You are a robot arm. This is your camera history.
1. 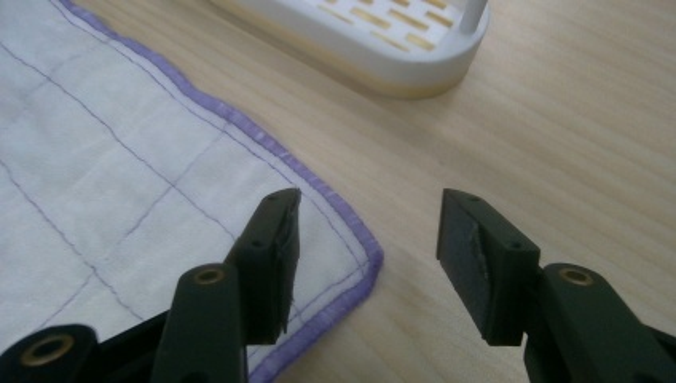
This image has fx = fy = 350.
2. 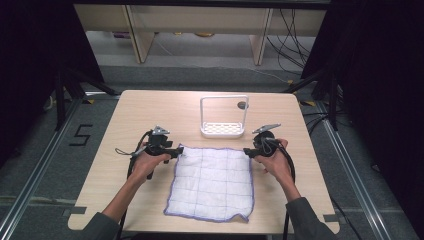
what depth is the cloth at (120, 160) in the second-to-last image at 16 cm
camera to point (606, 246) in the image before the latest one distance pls 14 cm
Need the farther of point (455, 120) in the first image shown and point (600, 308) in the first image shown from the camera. point (455, 120) in the first image shown
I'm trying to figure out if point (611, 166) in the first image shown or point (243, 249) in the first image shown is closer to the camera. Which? point (243, 249) in the first image shown
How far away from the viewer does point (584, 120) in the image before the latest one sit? 16 cm
